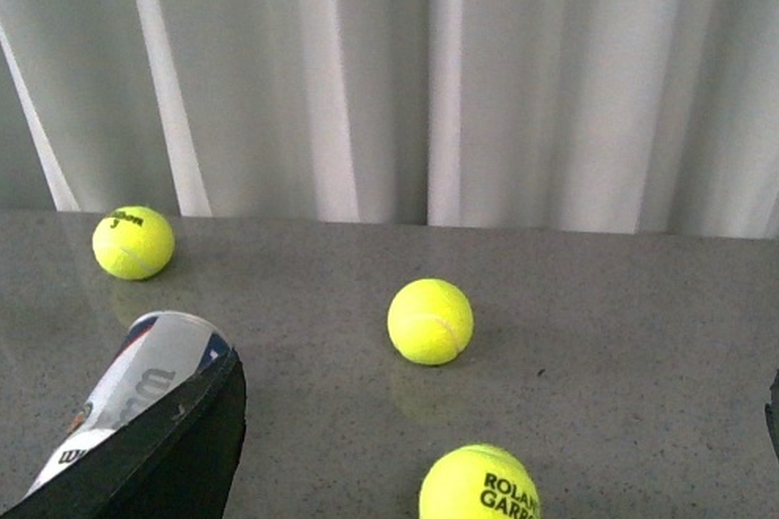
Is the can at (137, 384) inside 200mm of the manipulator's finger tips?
No.
